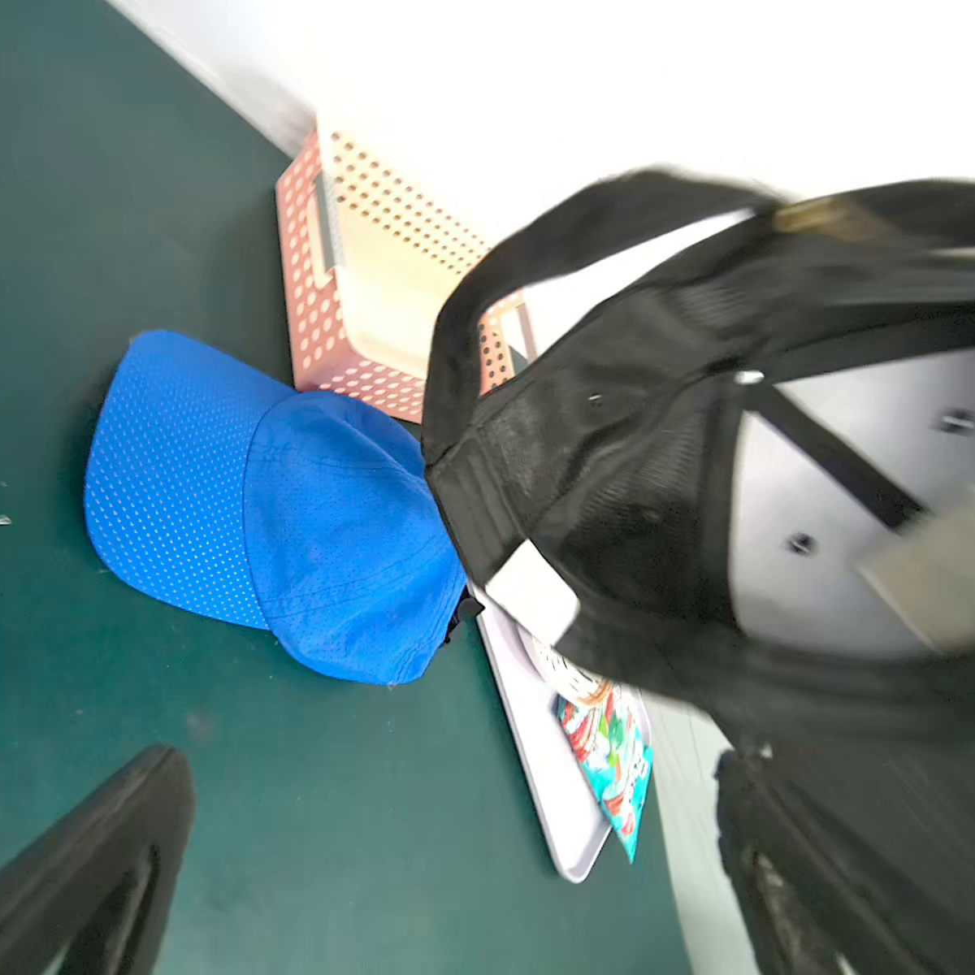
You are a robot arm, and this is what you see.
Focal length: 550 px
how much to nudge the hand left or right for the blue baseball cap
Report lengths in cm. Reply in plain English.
Roughly 11.4 cm to the left for the blue baseball cap.
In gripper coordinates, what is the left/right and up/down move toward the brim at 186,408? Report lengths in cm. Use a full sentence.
The gripper should go 15.3 cm to the left and 2.5 cm down.
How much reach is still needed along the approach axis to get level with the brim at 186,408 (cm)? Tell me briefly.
I'd say 23.7 cm.
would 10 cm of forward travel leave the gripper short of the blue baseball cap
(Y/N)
Y
